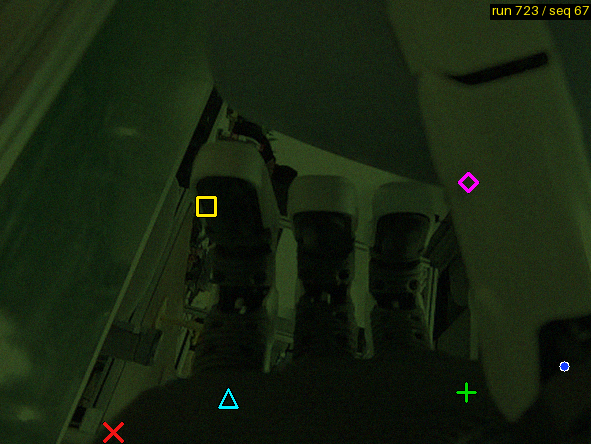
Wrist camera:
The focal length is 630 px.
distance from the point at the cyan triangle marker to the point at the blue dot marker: 5.2 centimetres
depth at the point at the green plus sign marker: 9.4 centimetres
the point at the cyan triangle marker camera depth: 10.0 centimetres
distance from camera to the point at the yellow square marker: 17.4 centimetres
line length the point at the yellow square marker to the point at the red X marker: 8.5 centimetres
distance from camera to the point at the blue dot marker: 6.8 centimetres
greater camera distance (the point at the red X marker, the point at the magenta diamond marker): the point at the red X marker
